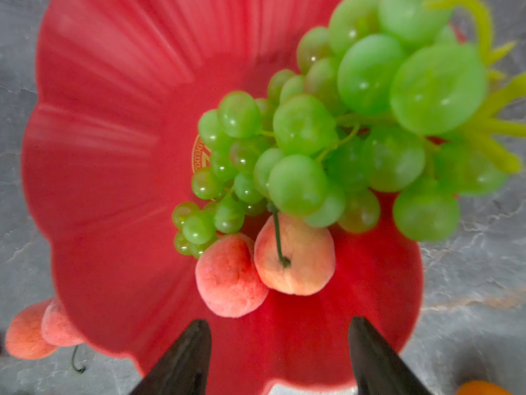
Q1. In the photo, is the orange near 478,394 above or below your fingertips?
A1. Below.

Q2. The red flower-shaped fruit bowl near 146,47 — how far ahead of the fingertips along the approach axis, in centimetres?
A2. 13.2 cm.

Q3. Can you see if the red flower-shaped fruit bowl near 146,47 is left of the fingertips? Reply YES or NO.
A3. YES.

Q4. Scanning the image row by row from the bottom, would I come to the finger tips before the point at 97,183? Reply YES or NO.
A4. YES.

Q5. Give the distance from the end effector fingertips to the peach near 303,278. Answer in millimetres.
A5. 26 mm.

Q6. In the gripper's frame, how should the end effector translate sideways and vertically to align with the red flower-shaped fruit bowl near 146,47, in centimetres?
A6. 8.9 cm left and 9.6 cm up.

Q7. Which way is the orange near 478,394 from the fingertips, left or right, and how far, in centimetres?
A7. 9.7 cm right.

